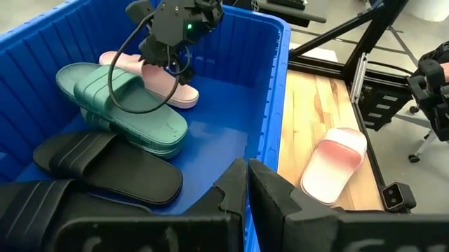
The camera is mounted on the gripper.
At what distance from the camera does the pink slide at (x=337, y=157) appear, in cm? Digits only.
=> 48.2
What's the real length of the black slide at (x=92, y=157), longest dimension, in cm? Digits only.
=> 27.4
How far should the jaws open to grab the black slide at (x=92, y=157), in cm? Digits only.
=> 10.1
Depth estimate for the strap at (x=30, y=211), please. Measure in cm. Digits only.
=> 32.4
